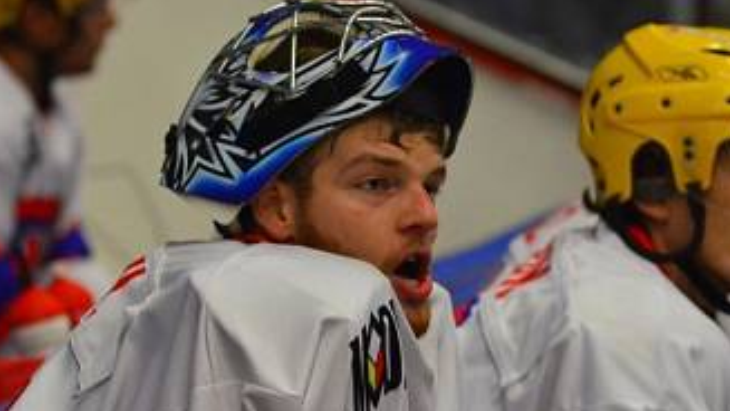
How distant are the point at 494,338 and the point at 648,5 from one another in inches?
243

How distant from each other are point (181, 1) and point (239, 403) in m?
7.70

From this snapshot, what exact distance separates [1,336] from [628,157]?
2.14 meters

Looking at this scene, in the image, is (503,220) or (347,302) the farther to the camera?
(503,220)

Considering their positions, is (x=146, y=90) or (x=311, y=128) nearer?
(x=311, y=128)

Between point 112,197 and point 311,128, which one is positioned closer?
point 311,128

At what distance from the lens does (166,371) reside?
178 inches

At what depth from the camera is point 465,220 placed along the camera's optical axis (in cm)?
1012

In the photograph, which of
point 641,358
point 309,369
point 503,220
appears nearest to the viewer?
point 309,369

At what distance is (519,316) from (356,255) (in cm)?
115

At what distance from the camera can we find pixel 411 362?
4812 mm

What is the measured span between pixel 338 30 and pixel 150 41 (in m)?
7.07

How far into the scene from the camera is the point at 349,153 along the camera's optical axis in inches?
189

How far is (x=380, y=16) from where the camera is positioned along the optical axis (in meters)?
4.92

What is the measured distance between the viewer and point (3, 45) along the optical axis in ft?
30.5

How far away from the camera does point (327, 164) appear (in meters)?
4.79

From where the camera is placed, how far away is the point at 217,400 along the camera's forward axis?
4445mm

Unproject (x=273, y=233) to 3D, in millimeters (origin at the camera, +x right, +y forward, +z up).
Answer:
(-85, 4812, -26)

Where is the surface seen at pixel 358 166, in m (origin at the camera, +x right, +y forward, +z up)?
(-0.01, 4.80, 0.04)

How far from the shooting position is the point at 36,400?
4679mm

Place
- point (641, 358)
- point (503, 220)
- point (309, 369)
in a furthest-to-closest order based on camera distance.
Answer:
point (503, 220) → point (641, 358) → point (309, 369)

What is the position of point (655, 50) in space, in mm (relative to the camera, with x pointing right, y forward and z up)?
(354, 6333, 189)

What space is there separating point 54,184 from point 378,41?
472 centimetres
